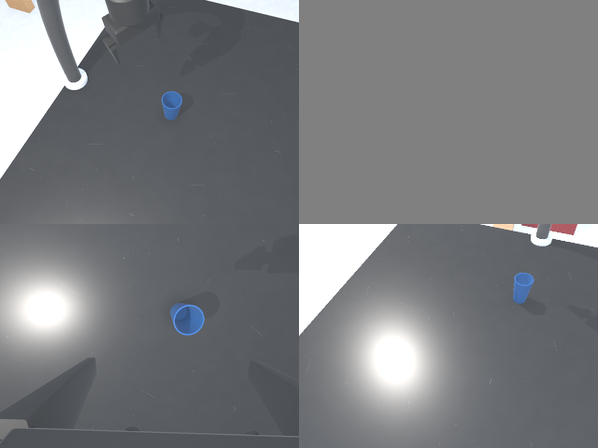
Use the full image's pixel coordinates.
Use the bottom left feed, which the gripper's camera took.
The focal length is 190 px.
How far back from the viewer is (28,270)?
1.408ft

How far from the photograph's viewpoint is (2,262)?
1.380 ft

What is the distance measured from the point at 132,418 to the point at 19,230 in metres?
0.554

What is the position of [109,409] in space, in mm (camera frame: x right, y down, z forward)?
(-118, 218, 558)

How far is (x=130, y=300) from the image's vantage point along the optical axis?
464mm

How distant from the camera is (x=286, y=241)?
44.5cm

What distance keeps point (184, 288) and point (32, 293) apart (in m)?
0.362

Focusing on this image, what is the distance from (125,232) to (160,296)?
163 millimetres

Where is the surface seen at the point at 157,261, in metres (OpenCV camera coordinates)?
(0.019, -0.175, 0.440)

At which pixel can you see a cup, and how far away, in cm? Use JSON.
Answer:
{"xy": [187, 318], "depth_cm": 46.8}

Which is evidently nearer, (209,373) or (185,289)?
(185,289)

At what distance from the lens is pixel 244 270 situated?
46.0cm

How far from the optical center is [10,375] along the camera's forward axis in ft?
1.657

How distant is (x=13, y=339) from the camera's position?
0.475m

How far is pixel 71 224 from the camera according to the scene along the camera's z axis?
40.6 centimetres

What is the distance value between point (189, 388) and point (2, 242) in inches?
22.86

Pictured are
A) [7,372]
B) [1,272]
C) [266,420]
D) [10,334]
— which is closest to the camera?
[1,272]

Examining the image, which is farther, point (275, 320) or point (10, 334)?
point (275, 320)
